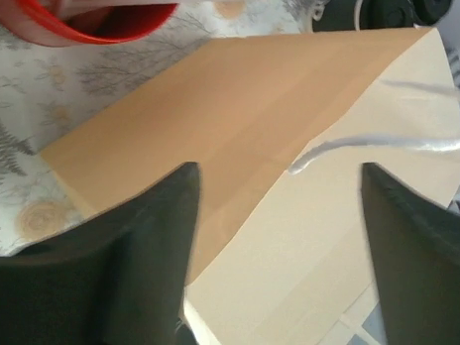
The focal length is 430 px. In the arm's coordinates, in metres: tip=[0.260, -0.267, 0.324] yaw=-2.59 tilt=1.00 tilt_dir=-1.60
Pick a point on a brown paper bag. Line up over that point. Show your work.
Brown paper bag: pixel (261, 96)
Where the gripper would land: (63, 107)
Gap right in the image: about 0.082 m
Gap up in the image: about 0.015 m
Image right, in the arm's axes = (cos(yaw), sin(yaw)) = (cos(-2.59), sin(-2.59)) = (-0.852, -0.524)
Image up, in the arm's axes = (-sin(yaw), cos(yaw)) = (0.524, -0.852)
Move = gap right * image right + gap up * image up = 0.082 * (-0.852, -0.524) + 0.015 * (0.524, -0.852) = (-0.062, -0.056) m
Goal = tip + move = (0.260, -0.267) + (-0.062, -0.056) = (0.198, -0.323) m
Distance to move = sqrt((-0.062)^2 + (-0.056)^2) = 0.084 m
Already lined up (within 0.02 m)? 0.084 >= 0.02, so no
